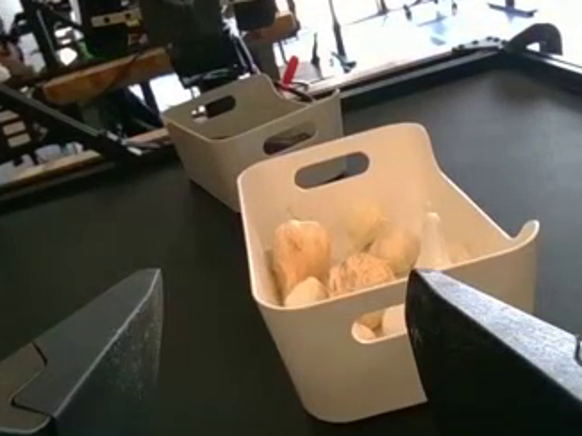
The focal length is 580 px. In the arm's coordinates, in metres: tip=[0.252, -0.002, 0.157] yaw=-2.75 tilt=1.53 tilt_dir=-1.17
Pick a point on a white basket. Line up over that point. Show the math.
White basket: at (350, 374)
Spot straight below the gripper: below the image
Error right in the image: about 0.005 m
Error up in the image: about 0.140 m
Image right, in the arm's axes = (cos(yaw), sin(yaw)) = (cos(-2.75), sin(-2.75)) = (-0.924, -0.382)
Image up, in the arm's axes = (-sin(yaw), cos(yaw)) = (0.382, -0.924)
Move = error right * image right + error up * image up = 0.005 * (-0.924, -0.382) + 0.140 * (0.382, -0.924) = (0.049, -0.131) m
Goal = tip + move = (0.252, -0.002) + (0.049, -0.131) = (0.301, -0.133) m
Distance to move = sqrt(0.049^2 + (-0.131)^2) = 0.140 m
Lined up before moving (within 0.02 m)? 0.140 >= 0.02, so no
